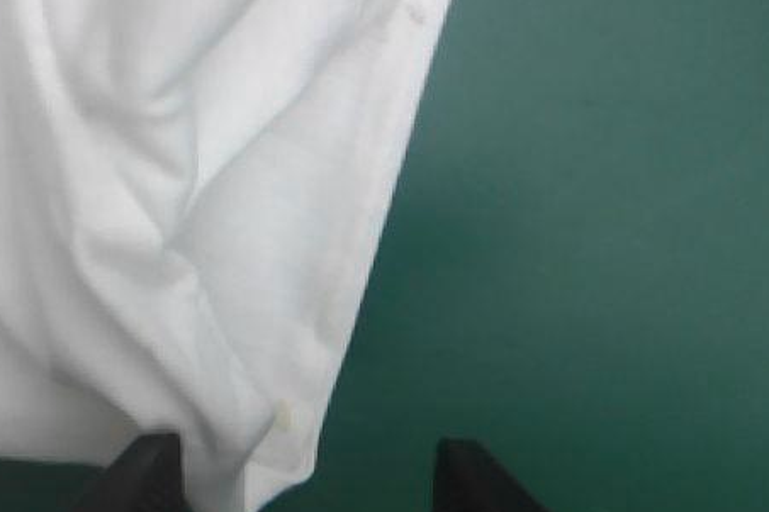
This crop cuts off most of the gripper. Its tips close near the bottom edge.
Q: how far should the hand go to the side and up or down to be in front of the cloth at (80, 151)
A: 3.3 cm to the left, then 4.7 cm up
Q: How far off is the cloth from whoever took this picture?
A: 12.1 cm
